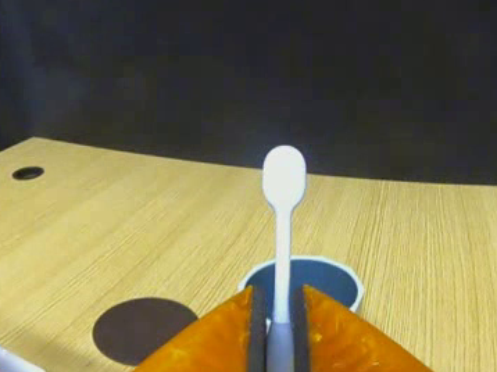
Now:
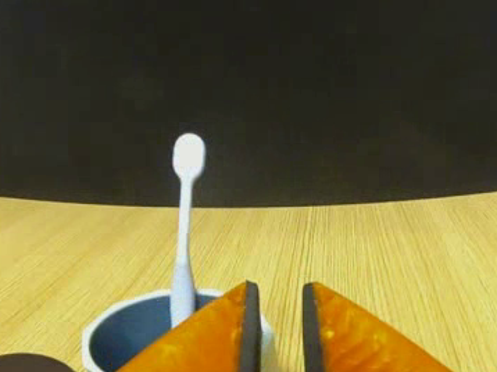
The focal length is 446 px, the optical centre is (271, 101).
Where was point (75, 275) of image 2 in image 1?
[187, 229]
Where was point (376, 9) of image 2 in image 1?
[463, 28]
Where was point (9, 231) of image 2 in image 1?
[122, 185]
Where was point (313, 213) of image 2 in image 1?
[386, 188]
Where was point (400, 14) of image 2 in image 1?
[482, 35]
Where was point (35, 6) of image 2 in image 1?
out of view
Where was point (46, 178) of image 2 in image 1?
[156, 139]
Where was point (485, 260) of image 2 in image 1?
out of view
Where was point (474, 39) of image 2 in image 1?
out of view
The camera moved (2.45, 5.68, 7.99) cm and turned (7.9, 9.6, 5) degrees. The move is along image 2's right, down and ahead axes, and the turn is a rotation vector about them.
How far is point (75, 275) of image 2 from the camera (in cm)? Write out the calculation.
In image 1: (187, 229)
Lens distortion: too large to triangulate
Depth: about 34.1 cm
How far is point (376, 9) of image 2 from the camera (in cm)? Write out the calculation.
In image 1: (463, 28)
Lens distortion: too large to triangulate
Depth: about 39.2 cm
